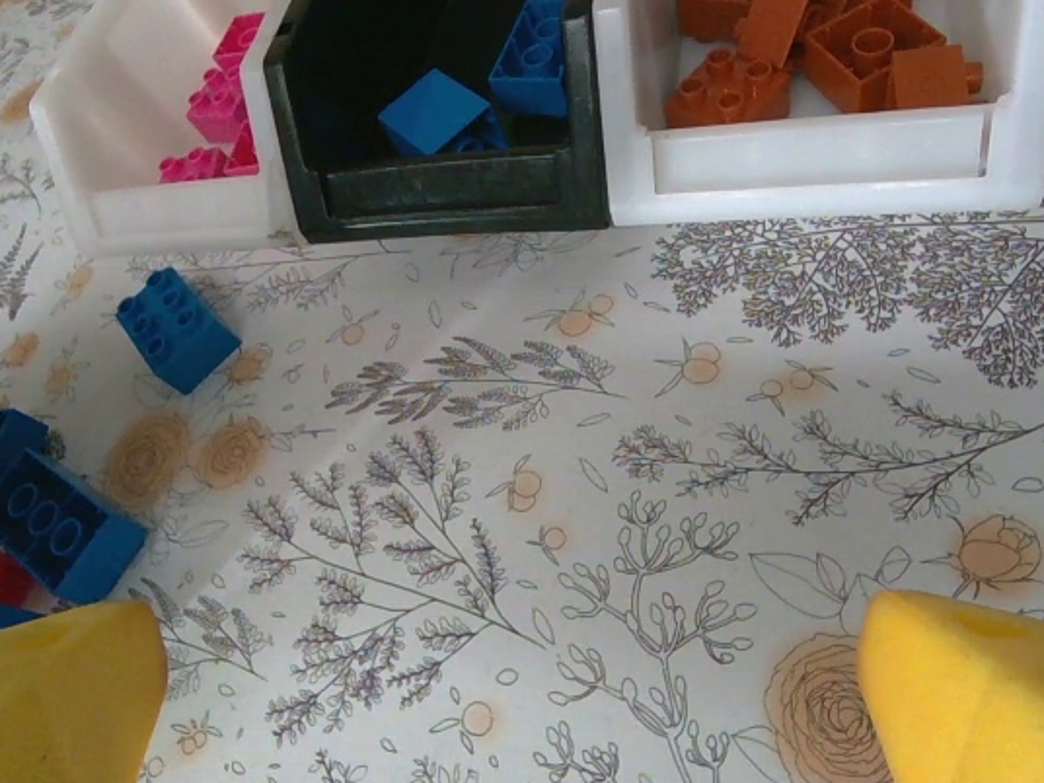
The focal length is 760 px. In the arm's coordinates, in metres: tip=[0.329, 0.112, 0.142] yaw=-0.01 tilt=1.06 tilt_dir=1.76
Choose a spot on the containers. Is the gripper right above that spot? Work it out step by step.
Containers: pixel (439, 201)
Spot straight below the gripper: (674, 744)
Gap right in the picture ≈ -0.054 m
Gap up in the picture ≈ 0.172 m
Picture right, in the arm's axes = (cos(yaw), sin(yaw)) = (cos(-0.01), sin(-0.01)) = (1.000, -0.010)
Picture up, in the arm's axes = (-sin(yaw), cos(yaw)) = (0.010, 1.000)
Move = gap right * picture right + gap up * picture up = -0.054 * (1.000, -0.010) + 0.172 * (0.010, 1.000) = (-0.052, 0.173) m
New position = tip + move = (0.329, 0.112) + (-0.052, 0.173) = (0.277, 0.285) m
Distance to move = sqrt((-0.052)^2 + 0.173^2) = 0.181 m
Lined up (within 0.02 m)? 0.181 >= 0.02, so no
